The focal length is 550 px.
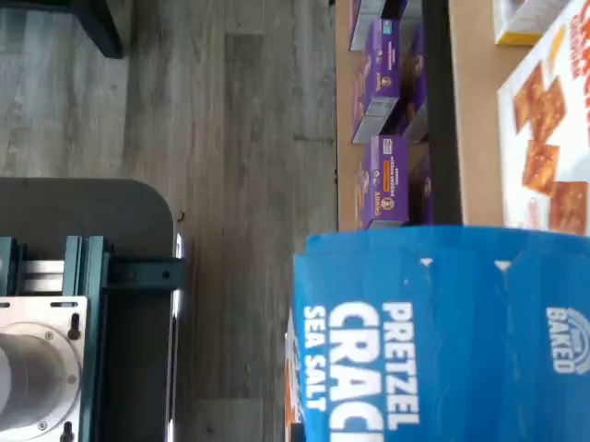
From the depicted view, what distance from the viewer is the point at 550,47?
311 millimetres

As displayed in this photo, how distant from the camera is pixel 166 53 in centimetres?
117.1

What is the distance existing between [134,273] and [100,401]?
0.520 ft

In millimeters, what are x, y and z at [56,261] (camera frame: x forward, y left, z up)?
(721, 317, -39)

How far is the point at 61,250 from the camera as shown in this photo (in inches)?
28.61

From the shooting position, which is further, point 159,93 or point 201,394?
point 159,93

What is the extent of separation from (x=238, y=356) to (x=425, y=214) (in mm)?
433

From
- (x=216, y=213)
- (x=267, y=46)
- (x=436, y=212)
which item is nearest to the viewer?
(x=436, y=212)

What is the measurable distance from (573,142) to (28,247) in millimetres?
666

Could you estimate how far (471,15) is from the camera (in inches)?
15.87

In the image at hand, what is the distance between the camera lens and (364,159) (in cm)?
92.5

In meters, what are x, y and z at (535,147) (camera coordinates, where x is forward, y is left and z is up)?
(0.320, -0.133, 0.048)

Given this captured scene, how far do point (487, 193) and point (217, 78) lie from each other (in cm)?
89.8

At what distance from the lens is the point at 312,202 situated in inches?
43.70

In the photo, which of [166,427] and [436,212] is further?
[166,427]

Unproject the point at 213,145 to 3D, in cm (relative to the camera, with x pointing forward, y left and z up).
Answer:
(112.5, 18.1, 17.4)

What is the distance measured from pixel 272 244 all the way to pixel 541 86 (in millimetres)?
796

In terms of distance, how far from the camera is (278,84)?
3.833ft

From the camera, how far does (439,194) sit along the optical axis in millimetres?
419

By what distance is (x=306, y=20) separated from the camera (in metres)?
1.210

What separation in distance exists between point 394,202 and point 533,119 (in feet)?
1.669

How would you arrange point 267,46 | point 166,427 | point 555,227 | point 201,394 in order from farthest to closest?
point 267,46
point 201,394
point 166,427
point 555,227

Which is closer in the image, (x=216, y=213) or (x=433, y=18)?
(x=433, y=18)
